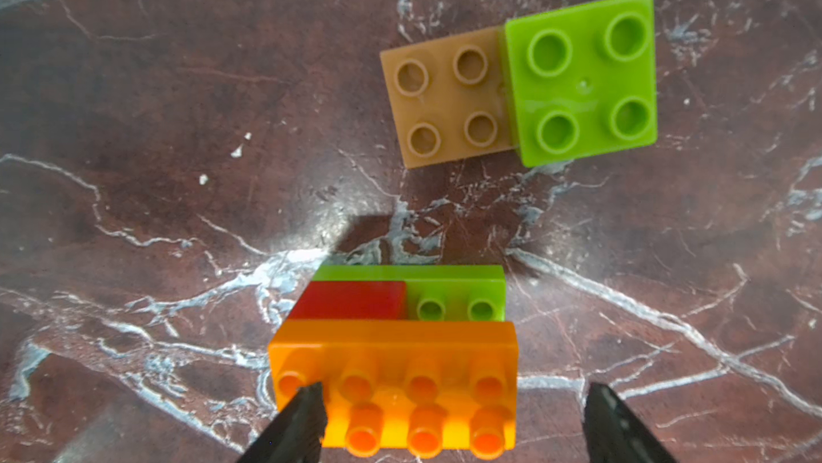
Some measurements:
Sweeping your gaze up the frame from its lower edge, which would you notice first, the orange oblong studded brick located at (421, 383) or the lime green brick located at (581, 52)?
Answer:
the orange oblong studded brick
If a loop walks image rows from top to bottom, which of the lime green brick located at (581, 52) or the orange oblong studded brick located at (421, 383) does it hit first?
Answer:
the lime green brick
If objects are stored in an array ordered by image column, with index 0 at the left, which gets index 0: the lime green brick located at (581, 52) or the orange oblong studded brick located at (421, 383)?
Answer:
the orange oblong studded brick
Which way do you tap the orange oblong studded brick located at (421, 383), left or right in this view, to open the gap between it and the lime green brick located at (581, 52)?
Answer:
left
